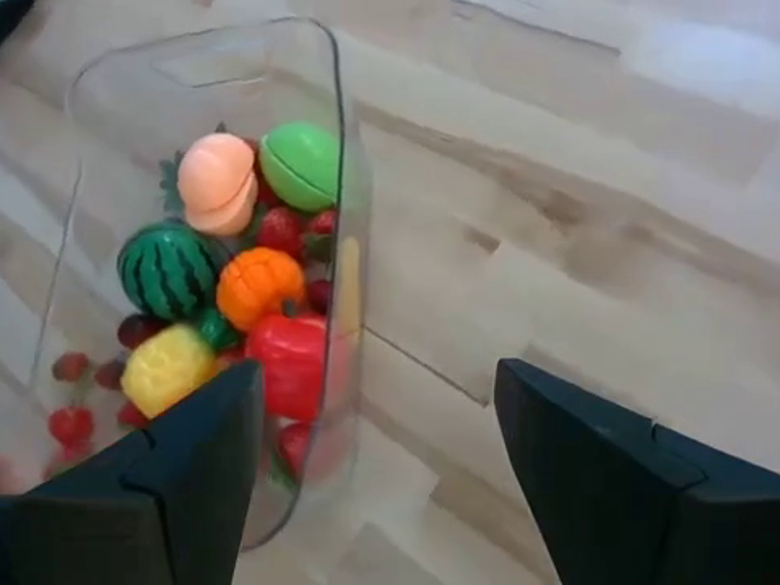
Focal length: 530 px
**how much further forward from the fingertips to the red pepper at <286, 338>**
15.1 cm

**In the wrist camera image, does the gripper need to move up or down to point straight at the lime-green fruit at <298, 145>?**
up

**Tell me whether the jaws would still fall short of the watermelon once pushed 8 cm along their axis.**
yes

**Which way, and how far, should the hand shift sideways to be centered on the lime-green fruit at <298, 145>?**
3.9 cm to the left

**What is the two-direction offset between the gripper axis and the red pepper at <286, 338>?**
4.1 cm to the left and 6.5 cm down

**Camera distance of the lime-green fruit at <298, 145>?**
32.1 cm

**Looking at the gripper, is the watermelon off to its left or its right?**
left

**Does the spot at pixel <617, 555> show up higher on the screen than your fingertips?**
no

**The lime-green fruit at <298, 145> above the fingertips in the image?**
yes

